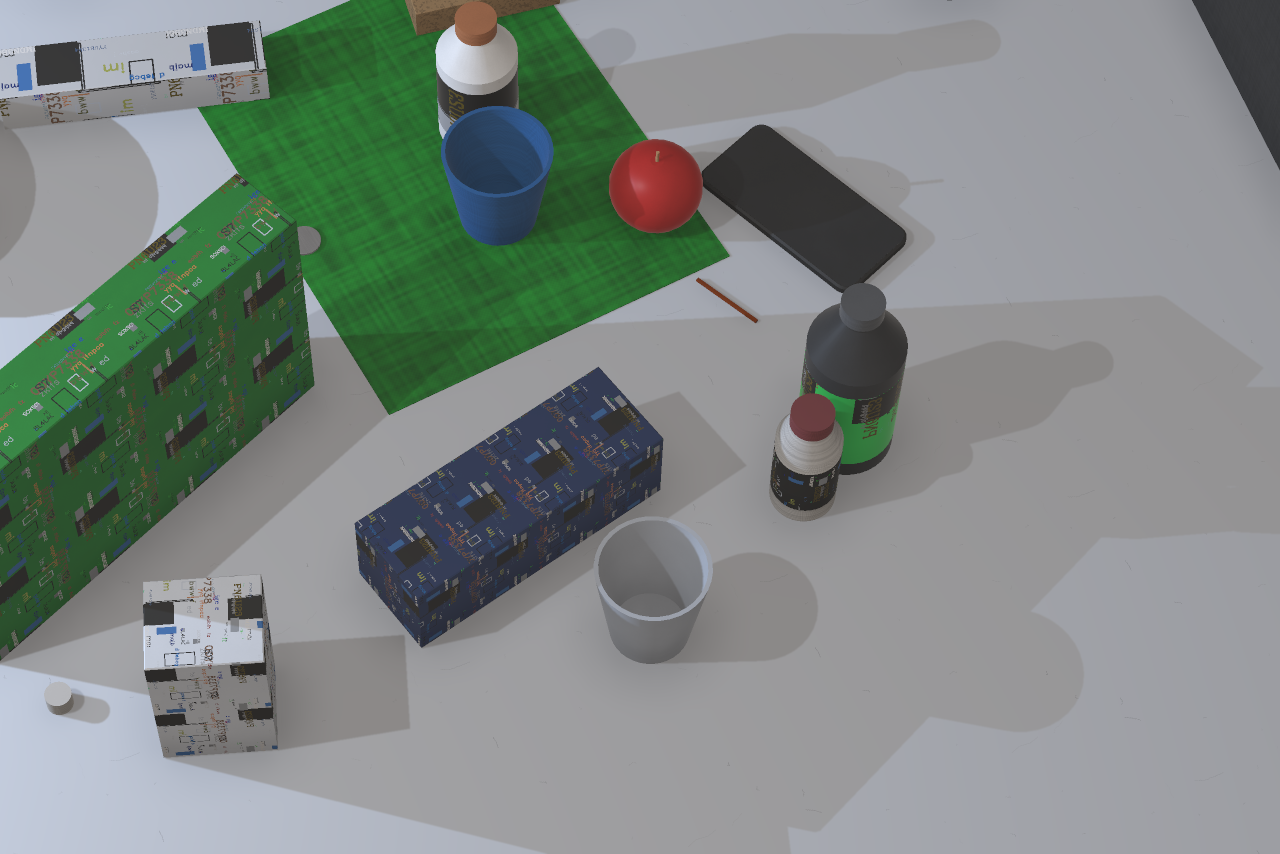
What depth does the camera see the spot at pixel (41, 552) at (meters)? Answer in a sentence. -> The distance between the camera and the spot at pixel (41, 552) comes out to 2.2 meters.
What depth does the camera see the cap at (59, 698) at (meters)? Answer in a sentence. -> The distance between the camera and the cap at (59, 698) comes out to 2.2 meters.
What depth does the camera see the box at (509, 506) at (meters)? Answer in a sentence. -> The distance between the camera and the box at (509, 506) comes out to 2.2 meters.
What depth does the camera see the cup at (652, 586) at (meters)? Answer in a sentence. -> The distance between the camera and the cup at (652, 586) comes out to 2.2 meters.
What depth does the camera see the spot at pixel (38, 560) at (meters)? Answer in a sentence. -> The distance between the camera and the spot at pixel (38, 560) comes out to 2.2 meters.
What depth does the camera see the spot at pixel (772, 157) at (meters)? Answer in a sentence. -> The distance between the camera and the spot at pixel (772, 157) comes out to 2.4 meters.
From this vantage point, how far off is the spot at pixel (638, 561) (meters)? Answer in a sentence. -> The z-distance from the camera to the spot at pixel (638, 561) is 2.2 meters.
